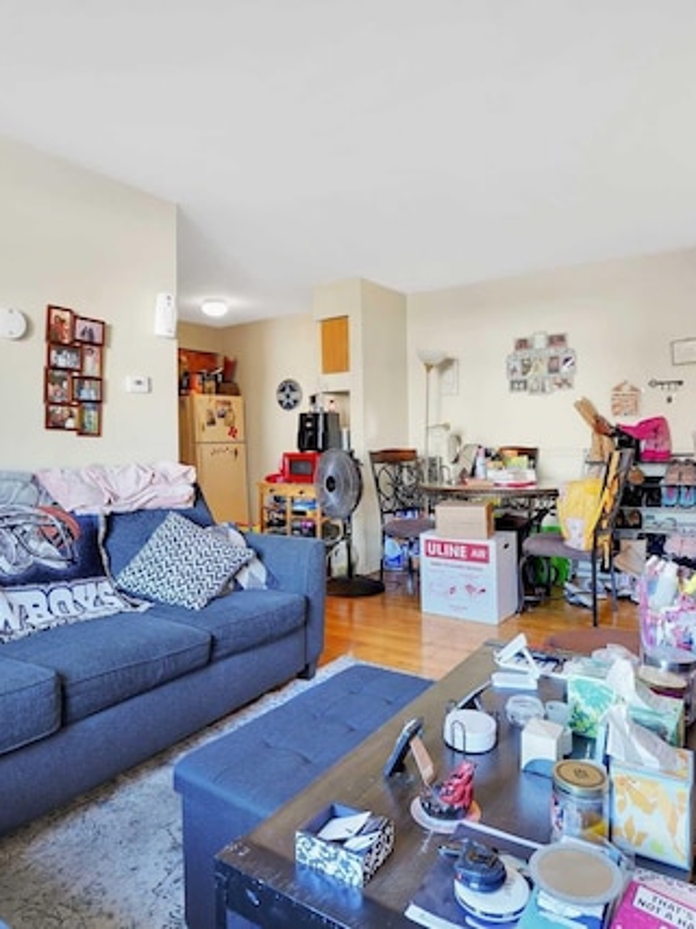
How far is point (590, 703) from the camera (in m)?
1.19
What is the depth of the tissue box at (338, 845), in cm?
83.8
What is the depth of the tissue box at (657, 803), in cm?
87.6
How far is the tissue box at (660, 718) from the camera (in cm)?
108.4
